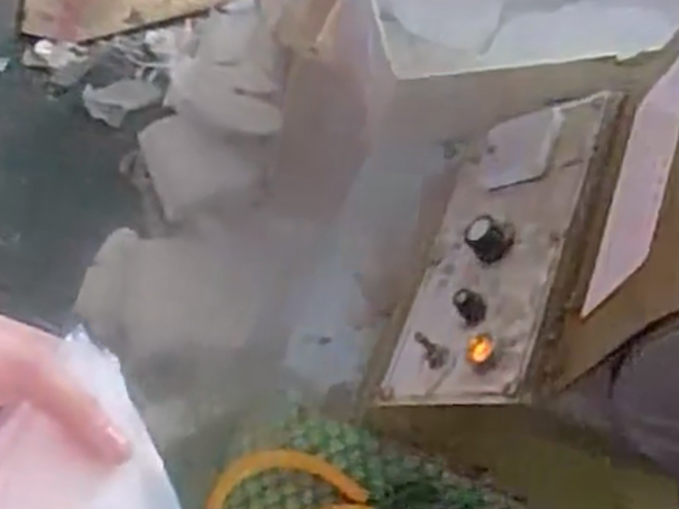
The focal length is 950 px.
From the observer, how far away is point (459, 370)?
544 mm

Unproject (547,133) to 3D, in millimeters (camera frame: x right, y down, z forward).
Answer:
(126, -74, 590)

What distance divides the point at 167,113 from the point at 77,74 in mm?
204

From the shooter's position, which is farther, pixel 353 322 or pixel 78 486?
pixel 353 322

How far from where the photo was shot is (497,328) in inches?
21.43

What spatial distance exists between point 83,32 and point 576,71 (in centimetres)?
123.4

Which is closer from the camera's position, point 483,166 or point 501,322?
point 501,322

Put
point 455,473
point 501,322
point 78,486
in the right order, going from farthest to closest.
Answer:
point 455,473 → point 501,322 → point 78,486

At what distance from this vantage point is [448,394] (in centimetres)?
53.7

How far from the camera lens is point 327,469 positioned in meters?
0.598

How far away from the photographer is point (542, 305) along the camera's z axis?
0.528 meters

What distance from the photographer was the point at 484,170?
629 mm

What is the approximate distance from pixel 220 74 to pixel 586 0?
36.98 inches

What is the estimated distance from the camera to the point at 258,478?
0.600 metres

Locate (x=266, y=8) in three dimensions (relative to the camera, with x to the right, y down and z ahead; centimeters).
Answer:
(-13.6, -44.9, 173.1)

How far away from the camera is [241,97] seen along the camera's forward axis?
60.87 inches

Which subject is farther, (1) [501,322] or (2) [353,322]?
(2) [353,322]

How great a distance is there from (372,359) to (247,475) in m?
0.119

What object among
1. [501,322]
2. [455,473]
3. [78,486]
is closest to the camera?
[78,486]

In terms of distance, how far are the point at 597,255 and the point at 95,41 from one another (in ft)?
4.420

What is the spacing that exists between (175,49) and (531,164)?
1170 mm

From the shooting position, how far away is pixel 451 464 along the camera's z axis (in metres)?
0.614

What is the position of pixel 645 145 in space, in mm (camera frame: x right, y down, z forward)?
(162, -58, 518)
